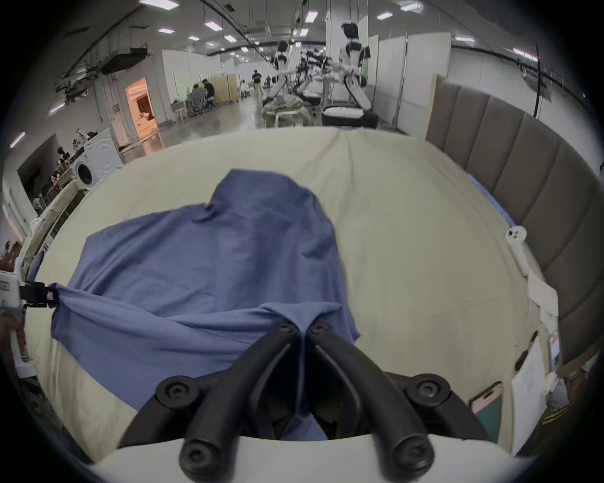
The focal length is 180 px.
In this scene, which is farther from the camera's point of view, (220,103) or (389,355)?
(220,103)

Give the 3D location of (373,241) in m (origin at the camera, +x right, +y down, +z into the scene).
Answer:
(0.106, 0.000, 0.251)

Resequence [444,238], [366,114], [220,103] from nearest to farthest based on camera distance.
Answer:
[444,238]
[366,114]
[220,103]

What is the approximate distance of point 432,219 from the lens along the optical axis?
287 mm

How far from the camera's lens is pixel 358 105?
5.936ft

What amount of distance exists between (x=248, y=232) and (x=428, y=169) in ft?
1.810

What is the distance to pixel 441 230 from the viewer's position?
0.881ft

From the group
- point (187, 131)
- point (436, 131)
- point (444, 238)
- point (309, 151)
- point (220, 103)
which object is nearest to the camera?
point (444, 238)

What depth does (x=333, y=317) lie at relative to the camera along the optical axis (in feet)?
0.517

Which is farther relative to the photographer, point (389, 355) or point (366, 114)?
point (366, 114)

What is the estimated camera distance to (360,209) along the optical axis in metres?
0.298

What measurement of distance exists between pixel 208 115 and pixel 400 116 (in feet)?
17.555

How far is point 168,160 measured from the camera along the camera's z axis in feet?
1.714

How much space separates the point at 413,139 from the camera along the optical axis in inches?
25.80

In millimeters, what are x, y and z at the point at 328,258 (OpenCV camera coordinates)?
(34, 21, 226)

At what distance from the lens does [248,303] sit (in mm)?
183

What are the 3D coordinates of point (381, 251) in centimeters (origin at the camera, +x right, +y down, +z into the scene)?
(11.5, 1.3, 24.1)

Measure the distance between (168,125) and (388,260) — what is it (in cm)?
783.4

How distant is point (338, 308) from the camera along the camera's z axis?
0.168 metres

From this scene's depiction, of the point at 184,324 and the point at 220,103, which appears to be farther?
the point at 220,103

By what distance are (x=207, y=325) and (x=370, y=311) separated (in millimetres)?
177

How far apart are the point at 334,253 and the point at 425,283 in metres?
0.136

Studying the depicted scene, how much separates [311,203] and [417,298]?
8.37 inches
